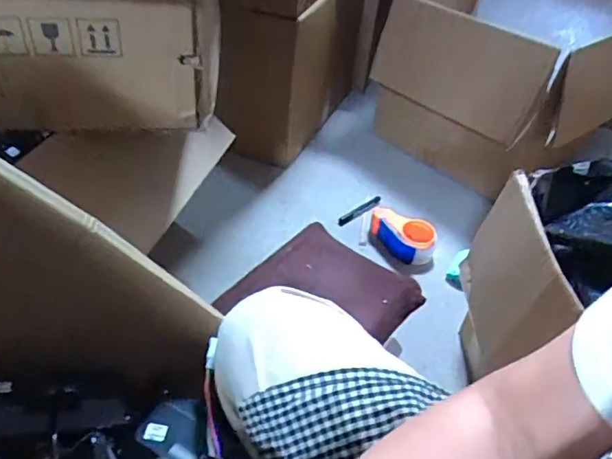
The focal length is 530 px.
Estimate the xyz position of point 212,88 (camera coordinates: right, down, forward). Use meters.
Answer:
(-0.144, -0.216, 0.809)

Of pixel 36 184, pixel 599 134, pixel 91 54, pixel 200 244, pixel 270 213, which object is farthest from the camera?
pixel 599 134

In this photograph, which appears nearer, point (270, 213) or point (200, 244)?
point (200, 244)

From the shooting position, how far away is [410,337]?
3.337 feet

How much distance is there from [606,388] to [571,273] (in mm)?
423

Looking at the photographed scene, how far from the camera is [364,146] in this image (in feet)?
5.508

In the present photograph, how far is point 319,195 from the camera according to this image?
145.3 centimetres

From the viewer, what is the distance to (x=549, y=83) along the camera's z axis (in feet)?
3.812

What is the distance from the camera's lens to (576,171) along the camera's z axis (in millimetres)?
790

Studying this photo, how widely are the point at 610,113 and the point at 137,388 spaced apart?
142.6 cm

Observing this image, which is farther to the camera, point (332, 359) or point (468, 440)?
point (332, 359)

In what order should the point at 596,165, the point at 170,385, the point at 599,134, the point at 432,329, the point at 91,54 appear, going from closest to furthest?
the point at 170,385 < the point at 91,54 < the point at 596,165 < the point at 432,329 < the point at 599,134

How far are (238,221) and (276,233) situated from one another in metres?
0.100

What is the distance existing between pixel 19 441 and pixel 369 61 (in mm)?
2642

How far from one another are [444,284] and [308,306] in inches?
26.96

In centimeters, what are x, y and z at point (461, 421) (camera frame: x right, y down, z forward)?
(9.5, 11.8, 32.5)

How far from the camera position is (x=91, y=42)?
0.691m

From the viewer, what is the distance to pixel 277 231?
131.6cm

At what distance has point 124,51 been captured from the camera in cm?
70.7

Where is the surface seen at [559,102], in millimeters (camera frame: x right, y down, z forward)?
(593, -298, 1239)

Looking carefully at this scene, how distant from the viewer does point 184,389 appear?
633 mm

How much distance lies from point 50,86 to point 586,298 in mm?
748
